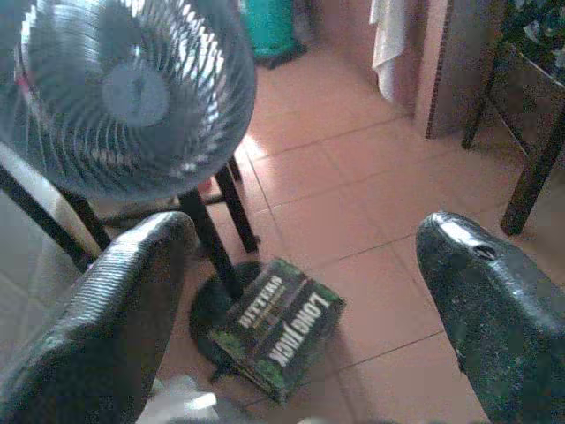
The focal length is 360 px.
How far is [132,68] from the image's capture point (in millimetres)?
322

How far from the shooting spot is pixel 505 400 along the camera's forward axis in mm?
63

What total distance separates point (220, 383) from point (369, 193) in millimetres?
639

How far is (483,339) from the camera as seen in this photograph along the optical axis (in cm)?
6.8

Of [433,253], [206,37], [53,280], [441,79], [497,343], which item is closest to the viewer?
[497,343]

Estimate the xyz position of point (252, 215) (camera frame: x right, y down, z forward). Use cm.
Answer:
(-9.4, 1.3, 105.0)

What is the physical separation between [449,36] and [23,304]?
1.195 m

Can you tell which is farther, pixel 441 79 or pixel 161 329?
pixel 441 79

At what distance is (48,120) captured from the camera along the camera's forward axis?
0.322 meters

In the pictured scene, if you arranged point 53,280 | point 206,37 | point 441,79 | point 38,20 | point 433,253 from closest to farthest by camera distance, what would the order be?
point 433,253, point 38,20, point 206,37, point 53,280, point 441,79

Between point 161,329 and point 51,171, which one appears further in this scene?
point 51,171

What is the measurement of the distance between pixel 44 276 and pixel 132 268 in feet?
2.648

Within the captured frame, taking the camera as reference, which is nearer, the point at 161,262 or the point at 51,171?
the point at 161,262

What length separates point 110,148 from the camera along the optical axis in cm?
35.3

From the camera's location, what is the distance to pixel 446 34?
993mm

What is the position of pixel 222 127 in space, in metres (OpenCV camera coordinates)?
(-0.067, -0.091, 0.390)

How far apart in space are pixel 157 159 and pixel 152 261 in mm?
330

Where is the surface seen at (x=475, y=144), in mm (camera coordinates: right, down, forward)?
(611, -214, 1142)

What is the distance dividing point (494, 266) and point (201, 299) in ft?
2.816

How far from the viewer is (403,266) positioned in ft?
2.912

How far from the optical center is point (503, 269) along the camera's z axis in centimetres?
6.5

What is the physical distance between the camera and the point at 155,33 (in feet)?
1.085

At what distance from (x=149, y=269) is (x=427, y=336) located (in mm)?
833
